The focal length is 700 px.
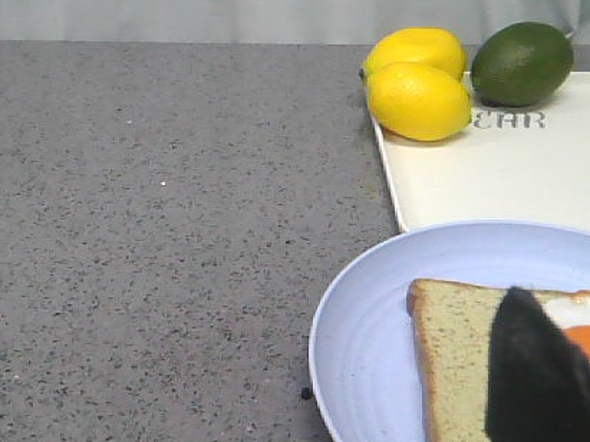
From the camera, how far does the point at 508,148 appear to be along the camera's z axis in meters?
0.544

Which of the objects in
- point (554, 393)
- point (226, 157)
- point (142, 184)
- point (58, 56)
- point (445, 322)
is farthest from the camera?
point (58, 56)

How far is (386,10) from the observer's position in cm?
71.2

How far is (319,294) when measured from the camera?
40.3cm

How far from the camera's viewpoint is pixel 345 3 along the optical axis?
70.7 cm

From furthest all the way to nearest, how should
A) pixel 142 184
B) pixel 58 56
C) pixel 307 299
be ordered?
pixel 58 56 → pixel 142 184 → pixel 307 299

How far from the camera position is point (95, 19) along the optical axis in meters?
0.702

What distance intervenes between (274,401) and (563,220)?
9.45 inches

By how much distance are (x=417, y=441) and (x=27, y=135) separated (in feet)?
1.278

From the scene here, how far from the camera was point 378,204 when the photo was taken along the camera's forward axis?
1.578 feet

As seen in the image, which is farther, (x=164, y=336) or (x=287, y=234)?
(x=287, y=234)

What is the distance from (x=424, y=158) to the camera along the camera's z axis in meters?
0.529

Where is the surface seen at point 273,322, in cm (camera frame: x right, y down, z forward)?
(-1.2, 5.5, 38.3)

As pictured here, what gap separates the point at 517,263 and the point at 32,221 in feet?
0.992

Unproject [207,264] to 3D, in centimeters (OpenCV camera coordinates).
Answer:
(-5.3, 2.6, 42.1)

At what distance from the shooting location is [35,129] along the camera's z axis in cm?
55.9

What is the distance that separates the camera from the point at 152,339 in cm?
36.7

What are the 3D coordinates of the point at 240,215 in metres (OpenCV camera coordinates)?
(-0.036, -0.003, 0.465)

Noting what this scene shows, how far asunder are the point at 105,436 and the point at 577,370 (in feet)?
0.893

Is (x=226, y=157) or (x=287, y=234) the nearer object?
(x=287, y=234)

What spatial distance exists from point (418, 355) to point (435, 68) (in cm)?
28.7

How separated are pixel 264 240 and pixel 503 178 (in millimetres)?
183

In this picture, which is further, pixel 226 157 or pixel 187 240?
pixel 226 157
